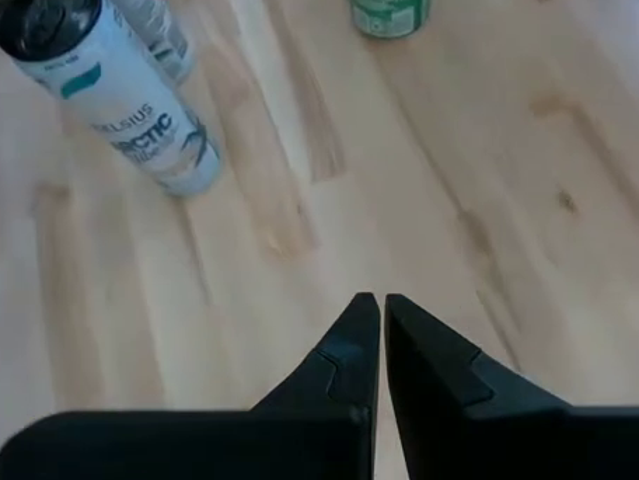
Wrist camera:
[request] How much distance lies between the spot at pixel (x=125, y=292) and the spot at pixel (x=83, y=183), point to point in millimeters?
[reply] about 108 mm
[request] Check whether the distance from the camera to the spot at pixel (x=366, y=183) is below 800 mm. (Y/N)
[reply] Y
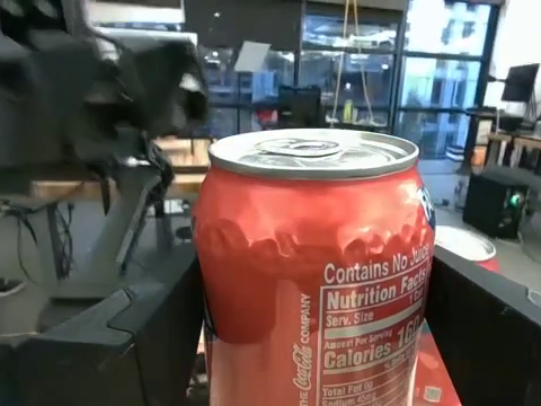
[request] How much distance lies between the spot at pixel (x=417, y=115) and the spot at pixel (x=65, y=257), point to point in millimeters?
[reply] about 4703 mm
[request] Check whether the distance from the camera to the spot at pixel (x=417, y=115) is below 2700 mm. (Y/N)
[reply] N
